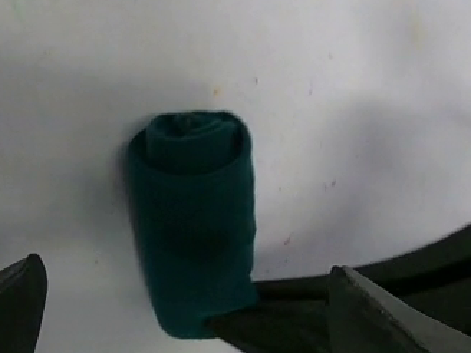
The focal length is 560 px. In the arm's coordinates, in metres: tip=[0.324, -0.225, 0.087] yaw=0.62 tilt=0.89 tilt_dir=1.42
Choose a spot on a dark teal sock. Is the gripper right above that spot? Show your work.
Dark teal sock: pixel (188, 161)
Spot straight below the gripper: (55, 210)
Offset right in the picture ≈ 0.034 m
Offset up in the picture ≈ 0.020 m
Picture right, in the arm's axes = (cos(yaw), sin(yaw)) = (cos(0.62), sin(0.62)) = (0.814, 0.581)
Picture up, in the arm's axes = (-sin(yaw), cos(yaw)) = (-0.581, 0.814)
Move = offset right × picture right + offset up × picture up = 0.034 × (0.814, 0.581) + 0.020 × (-0.581, 0.814) = (0.016, 0.036) m
New position = tip + move = (0.324, -0.225) + (0.016, 0.036) = (0.340, -0.189) m
Distance to move = √(0.016² + 0.036²) = 0.039 m
Lined up (within 0.02 m)? 0.039 ≥ 0.02, so no
